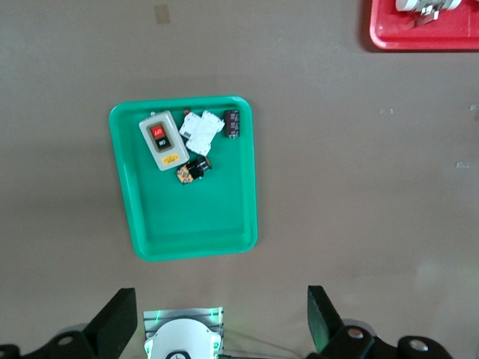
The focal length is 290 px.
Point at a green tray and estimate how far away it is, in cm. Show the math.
Location: (203, 217)
Edges: (179, 98), (191, 257)
Span in pixels = √((191 - 179)² + (257 - 98)²) = 159 px
Physical span ≈ 33.1 cm
Depth = focal length × physical span / span in pixels = 290 × 33.1 / 159 = 60.4 cm
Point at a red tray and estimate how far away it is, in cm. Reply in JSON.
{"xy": [454, 31], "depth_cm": 57.2}
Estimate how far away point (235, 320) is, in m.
0.738
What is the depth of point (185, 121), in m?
0.534
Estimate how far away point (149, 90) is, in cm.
54.0
